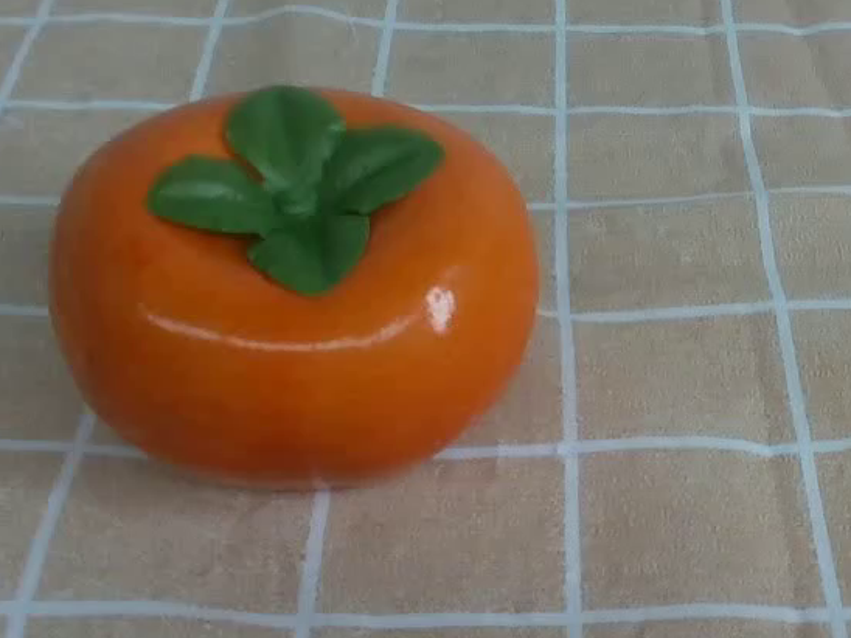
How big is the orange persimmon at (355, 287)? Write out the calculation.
Actual size ≈ 8.7 cm
Edges: (50, 287), (536, 287)
Size in pixels = 536 - 50 = 486 px
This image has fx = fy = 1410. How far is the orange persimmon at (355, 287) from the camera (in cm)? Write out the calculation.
Depth = focal length * actual size / size in pixels = 1410 * 8.7 / 486 = 25.2 cm
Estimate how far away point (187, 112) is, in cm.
26.9
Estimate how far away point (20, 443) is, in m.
0.278
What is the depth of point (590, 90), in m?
0.375
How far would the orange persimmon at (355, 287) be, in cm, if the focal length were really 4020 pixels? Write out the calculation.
Depth = focal length * actual size / size in pixels = 4020 * 8.7 / 486 = 72.0 cm
